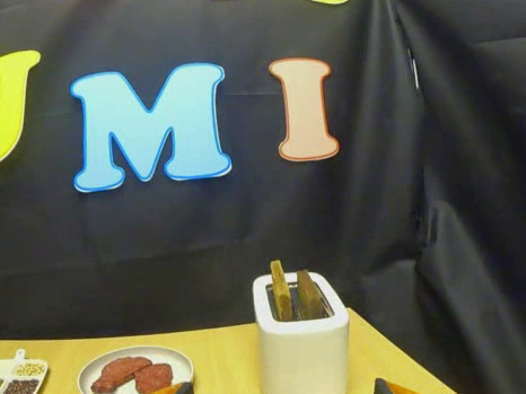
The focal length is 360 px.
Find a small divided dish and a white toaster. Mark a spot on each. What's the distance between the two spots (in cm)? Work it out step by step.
Small divided dish: pixel (6, 382), depth ≈ 45.1 cm
White toaster: pixel (300, 344), depth ≈ 42.9 cm
Offset across the image ≈ 53.4 cm
Depth offset = 45.1 - 42.9 = 2.2 cm
Straight-line distance = √(offset across the image² + depth offset²) = √(53.4² + 2.2²) = 53.4 cm
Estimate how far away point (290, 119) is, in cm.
84.6
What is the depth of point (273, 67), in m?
0.808
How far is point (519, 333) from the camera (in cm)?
68.1
